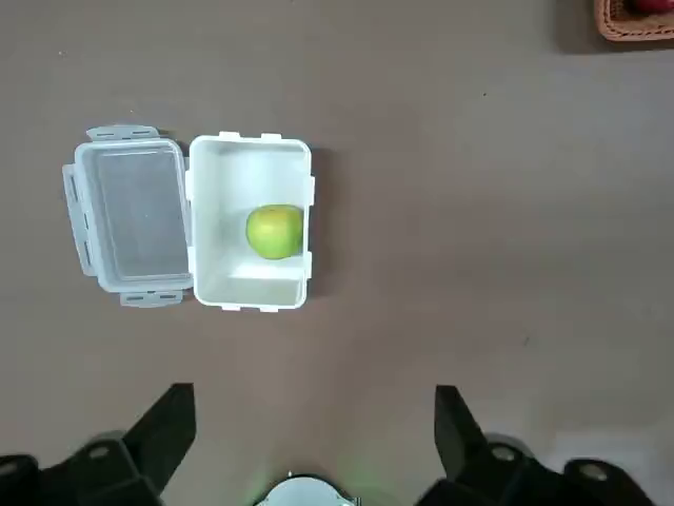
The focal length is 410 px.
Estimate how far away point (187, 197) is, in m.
0.512
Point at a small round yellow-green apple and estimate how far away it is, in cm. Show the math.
Pixel: (276, 231)
Opposite edges: (245, 230), (302, 232)
Span in pixels = sqrt((302 - 245)^2 + (232 - 230)^2) = 57 px
Physical span ≈ 7.4 cm
Depth = focal length * physical span / span in pixels = 410 * 7.4 / 57 = 53.2 cm
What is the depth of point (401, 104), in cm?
58.6
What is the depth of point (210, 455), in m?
0.717
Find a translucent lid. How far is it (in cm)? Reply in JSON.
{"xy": [131, 213], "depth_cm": 61.9}
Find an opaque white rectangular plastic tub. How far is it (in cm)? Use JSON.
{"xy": [244, 175], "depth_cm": 60.6}
